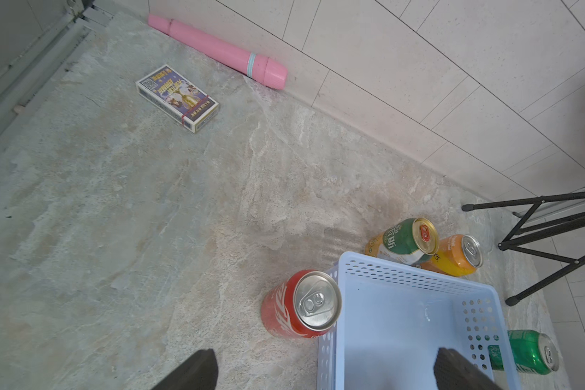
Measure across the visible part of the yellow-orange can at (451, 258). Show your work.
True size ≈ 6.4 cm
Edges: (448, 274), (458, 234)
Size in the image = √((458 − 448)² + (274 − 234)²) = 41 px
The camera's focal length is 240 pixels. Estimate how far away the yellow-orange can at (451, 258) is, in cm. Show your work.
Distance = focal length × true size / size in the image = 240 × 6.4 / 41 = 37.5 cm
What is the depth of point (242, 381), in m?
0.27
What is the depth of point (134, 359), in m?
0.24
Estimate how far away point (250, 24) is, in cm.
39.4
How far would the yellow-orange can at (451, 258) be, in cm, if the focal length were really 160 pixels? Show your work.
Distance = focal length × true size / size in the image = 160 × 6.4 / 41 = 25.0 cm
